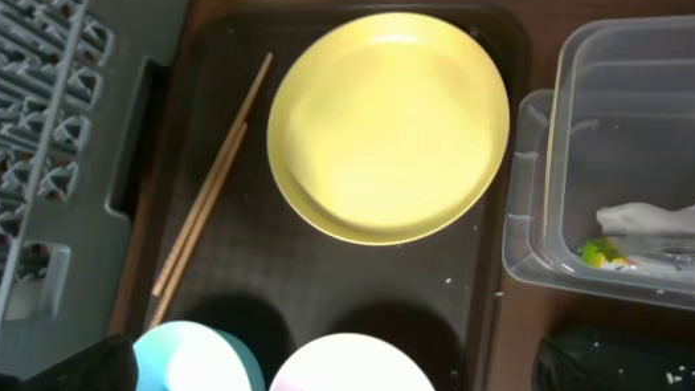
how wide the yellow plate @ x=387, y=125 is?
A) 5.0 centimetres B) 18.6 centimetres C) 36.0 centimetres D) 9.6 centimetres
B)
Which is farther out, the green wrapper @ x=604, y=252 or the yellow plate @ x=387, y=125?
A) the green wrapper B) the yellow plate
B)
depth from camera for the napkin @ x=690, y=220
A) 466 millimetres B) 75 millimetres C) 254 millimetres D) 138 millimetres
C)
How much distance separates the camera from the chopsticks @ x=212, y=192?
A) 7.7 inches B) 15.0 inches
B)
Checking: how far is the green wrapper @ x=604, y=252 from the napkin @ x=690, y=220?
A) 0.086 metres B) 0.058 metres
B)
